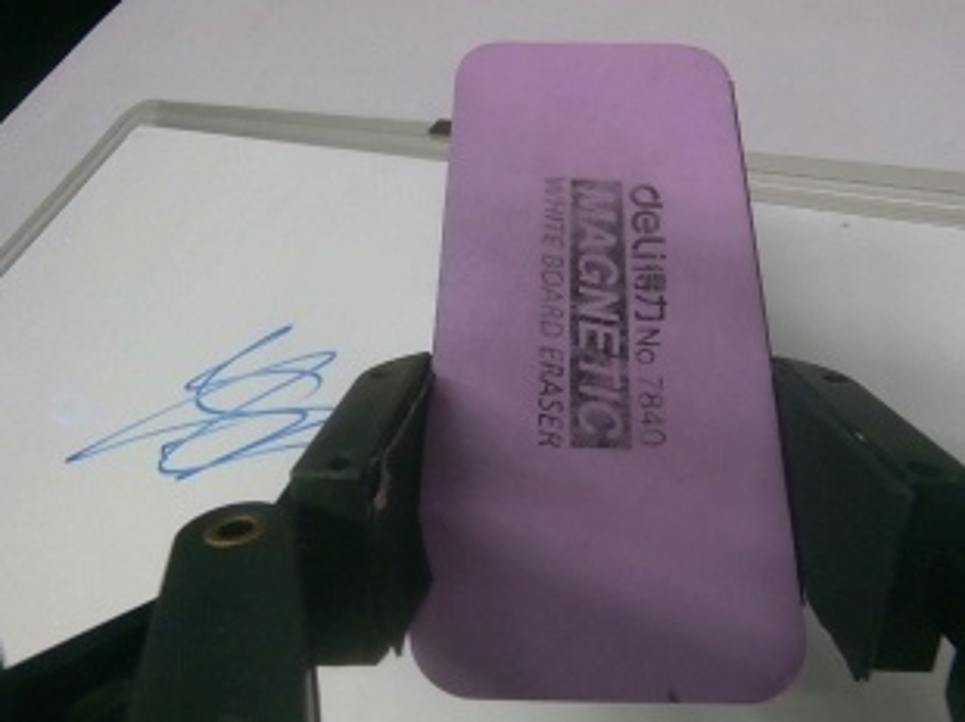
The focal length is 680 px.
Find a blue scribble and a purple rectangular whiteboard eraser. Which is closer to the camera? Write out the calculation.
Blue scribble: at (244, 415), depth ~ 22.4 cm
Purple rectangular whiteboard eraser: at (608, 533), depth ~ 8.6 cm
Compare the depths: 8.6 < 22.4
Answer: purple rectangular whiteboard eraser
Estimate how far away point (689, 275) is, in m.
0.098
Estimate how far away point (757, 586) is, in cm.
8.4
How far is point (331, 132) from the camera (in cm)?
28.8
